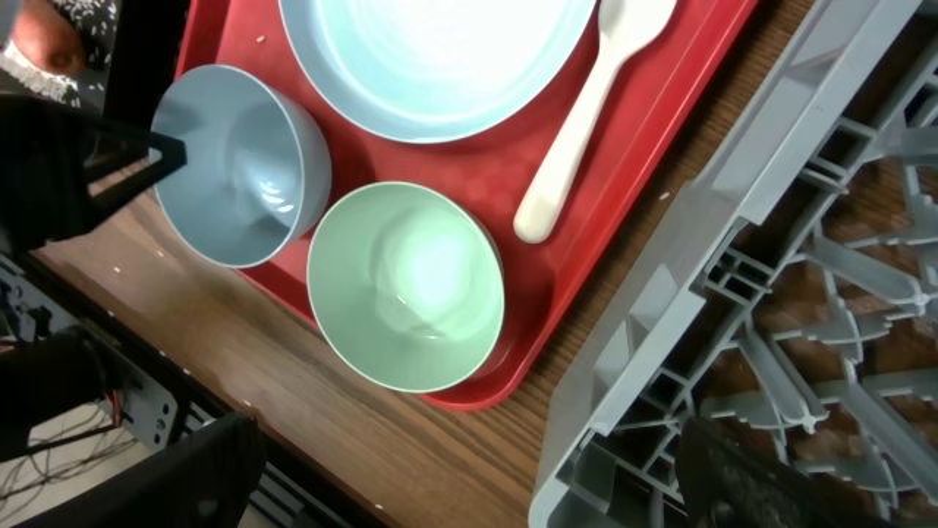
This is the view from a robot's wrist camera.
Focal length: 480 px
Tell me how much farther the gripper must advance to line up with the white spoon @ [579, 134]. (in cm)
18.1 cm

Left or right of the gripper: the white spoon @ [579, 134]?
Right

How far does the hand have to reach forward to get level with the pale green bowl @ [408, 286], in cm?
20.2 cm

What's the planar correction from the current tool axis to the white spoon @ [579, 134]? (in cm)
5.9 cm right / 2.9 cm up

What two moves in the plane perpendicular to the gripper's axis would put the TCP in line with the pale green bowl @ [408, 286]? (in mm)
38 mm left / 71 mm down

